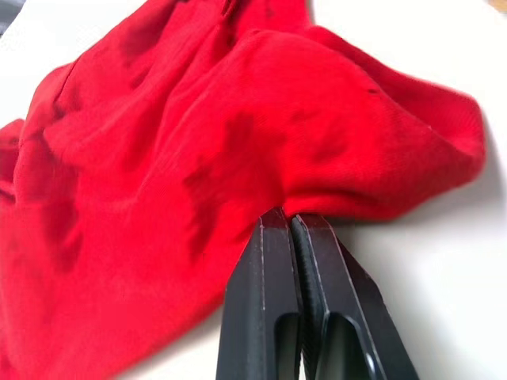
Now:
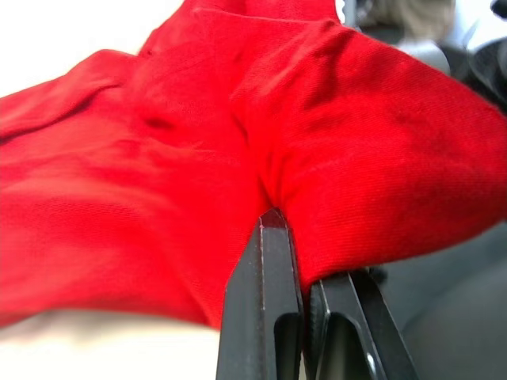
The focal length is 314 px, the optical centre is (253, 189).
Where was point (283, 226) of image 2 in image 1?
on the gripper
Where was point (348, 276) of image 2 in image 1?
on the gripper
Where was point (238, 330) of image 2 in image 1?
on the gripper
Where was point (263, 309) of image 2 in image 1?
on the gripper
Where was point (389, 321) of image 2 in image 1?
on the gripper
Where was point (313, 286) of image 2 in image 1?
on the gripper
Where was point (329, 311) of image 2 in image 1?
on the gripper
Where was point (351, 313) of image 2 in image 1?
on the gripper
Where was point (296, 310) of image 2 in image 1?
on the gripper
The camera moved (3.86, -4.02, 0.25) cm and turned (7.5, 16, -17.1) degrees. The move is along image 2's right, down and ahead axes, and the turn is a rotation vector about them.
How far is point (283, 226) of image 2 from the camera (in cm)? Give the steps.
In image 1: it moves with the camera, so can't triangulate
Depth ≈ 7.1 cm
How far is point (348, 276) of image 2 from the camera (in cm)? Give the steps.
In image 1: it moves with the camera, so can't triangulate
Depth ≈ 6.3 cm
